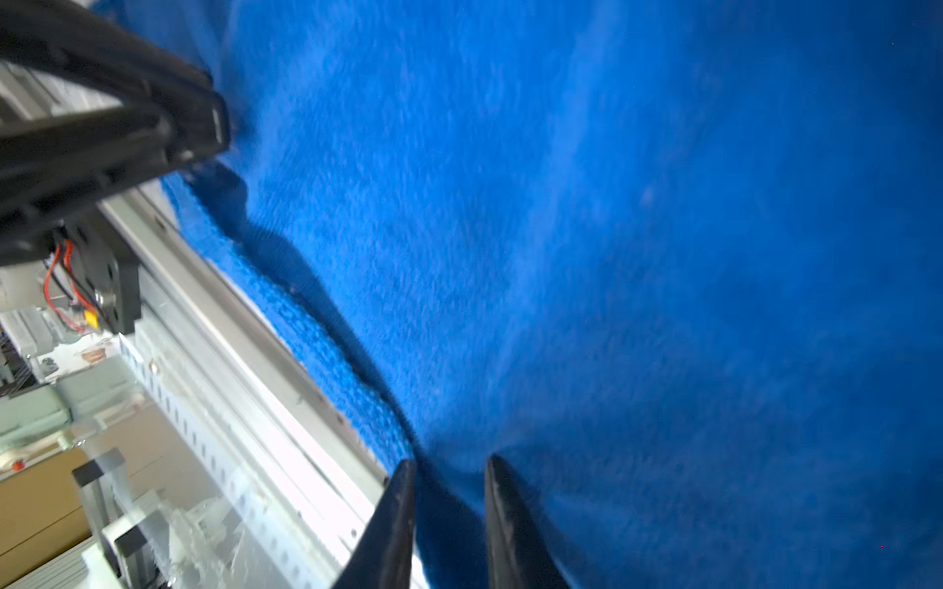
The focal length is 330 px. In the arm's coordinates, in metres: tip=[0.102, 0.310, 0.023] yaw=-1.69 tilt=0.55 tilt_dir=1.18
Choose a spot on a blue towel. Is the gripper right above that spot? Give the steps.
Blue towel: pixel (577, 229)
Going straight down, the gripper lands at: (448, 472)
Error right in the picture: about 0.027 m
Error up in the picture: about 0.068 m
Picture right, in the arm's axes = (cos(yaw), sin(yaw)) = (cos(-1.69), sin(-1.69)) = (-0.119, -0.993)
Picture up, in the arm's axes = (-sin(yaw), cos(yaw)) = (0.993, -0.119)
Move = error right * picture right + error up * picture up = 0.027 * (-0.119, -0.993) + 0.068 * (0.993, -0.119) = (0.064, -0.035) m
New position = tip + move = (0.102, 0.310) + (0.064, -0.035) = (0.166, 0.275) m
Length of the move = sqrt(0.064^2 + (-0.035)^2) = 0.073 m
Lined up (within 0.02 m)? 0.073 >= 0.02, so no
